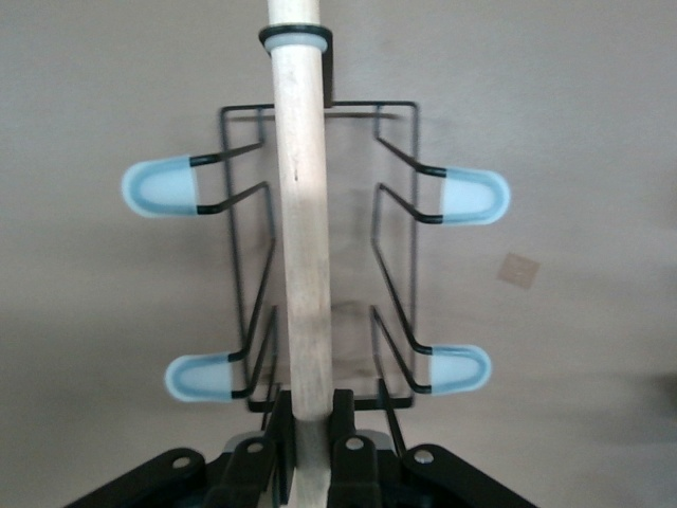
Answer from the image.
The straight-line distance between the rod at (302, 212) and the point at (467, 287) is 233 mm.
The point at (281, 378) sits 333 mm from the camera.
Along the optical axis, the point at (524, 82) is offset behind the rod at (302, 212) by 174 mm.
Seen from the camera, the point at (513, 74) lies at a depth of 298 mm.
The point at (608, 474) is at a depth of 364 mm.
Looking through the camera, the point at (88, 464) is about 347 mm away.
Looking through the camera, the point at (467, 287) is about 327 mm away.
